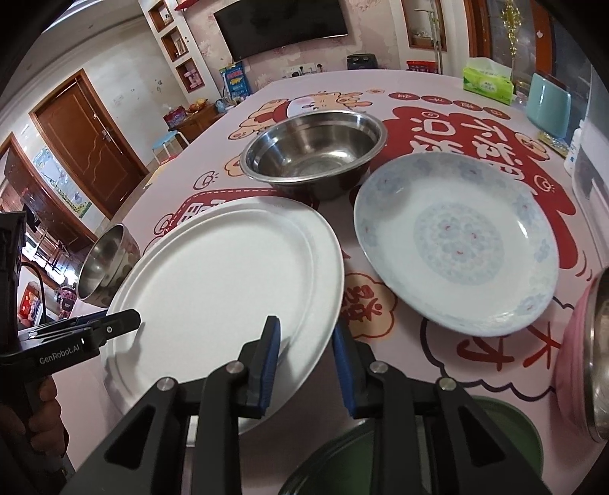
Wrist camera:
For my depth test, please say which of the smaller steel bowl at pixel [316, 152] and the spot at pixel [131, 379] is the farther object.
I think the smaller steel bowl at pixel [316, 152].
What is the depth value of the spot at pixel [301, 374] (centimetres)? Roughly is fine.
10 centimeters, roughly.
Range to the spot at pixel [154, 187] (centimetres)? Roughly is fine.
About 38 centimeters.
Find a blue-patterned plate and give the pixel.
[457, 244]
